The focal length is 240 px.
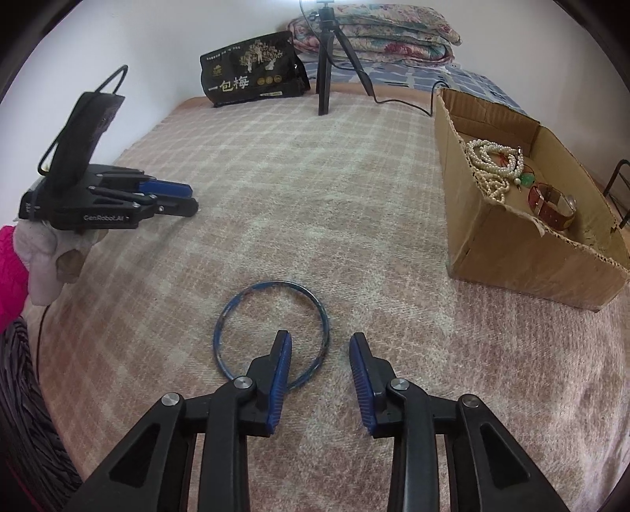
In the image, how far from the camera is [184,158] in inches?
11.19

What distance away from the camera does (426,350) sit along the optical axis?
11.8 cm

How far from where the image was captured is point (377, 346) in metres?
0.124

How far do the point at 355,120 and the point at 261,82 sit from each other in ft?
0.835

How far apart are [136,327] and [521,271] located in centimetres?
26.6

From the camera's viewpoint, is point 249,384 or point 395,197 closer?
point 249,384

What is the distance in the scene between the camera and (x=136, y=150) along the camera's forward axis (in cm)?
37.8

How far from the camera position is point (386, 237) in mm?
161

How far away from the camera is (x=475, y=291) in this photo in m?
0.132

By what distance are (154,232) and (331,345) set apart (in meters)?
0.202

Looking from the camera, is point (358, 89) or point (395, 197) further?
point (358, 89)

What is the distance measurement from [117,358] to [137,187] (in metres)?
0.160

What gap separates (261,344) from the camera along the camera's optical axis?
131 mm

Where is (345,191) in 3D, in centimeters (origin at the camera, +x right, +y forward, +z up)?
(2.4, 19.2, 6.8)

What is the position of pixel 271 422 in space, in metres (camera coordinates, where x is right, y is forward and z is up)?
(-0.013, 0.060, -0.044)

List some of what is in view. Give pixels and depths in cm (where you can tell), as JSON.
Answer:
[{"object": "box", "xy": [523, 251], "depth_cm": 9.3}, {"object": "red-strapped watch", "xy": [554, 206]}, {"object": "thin blue bangle", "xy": [271, 334]}]

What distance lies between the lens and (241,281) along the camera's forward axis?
15.6cm

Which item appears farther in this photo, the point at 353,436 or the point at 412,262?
the point at 412,262
